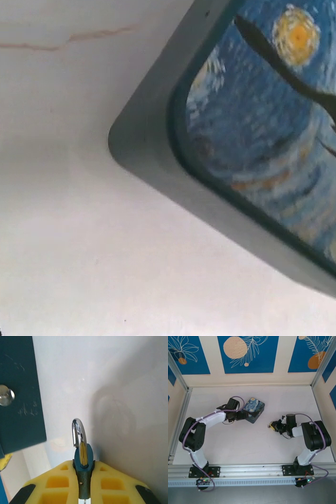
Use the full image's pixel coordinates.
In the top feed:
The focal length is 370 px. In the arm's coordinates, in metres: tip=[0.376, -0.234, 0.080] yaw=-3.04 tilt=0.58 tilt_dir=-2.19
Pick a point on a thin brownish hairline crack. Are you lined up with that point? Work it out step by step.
Thin brownish hairline crack: pixel (5, 46)
Spot straight below the gripper: (121, 275)
Gap right in the image ≈ -0.041 m
Gap up in the image ≈ 0.086 m
Image right, in the arm's axes = (cos(yaw), sin(yaw)) = (cos(-3.04), sin(-3.04)) = (-0.995, -0.101)
Image up, in the arm's axes = (-sin(yaw), cos(yaw)) = (0.101, -0.995)
Move = gap right × image right + gap up × image up = -0.041 × (-0.995, -0.101) + 0.086 × (0.101, -0.995) = (0.049, -0.081) m
Target = tip + move = (0.376, -0.234) + (0.049, -0.081) = (0.425, -0.315) m
Length of the move = √(0.049² + (-0.081)²) = 0.095 m
Lined up (within 0.02 m)? 0.095 ≥ 0.02, so no
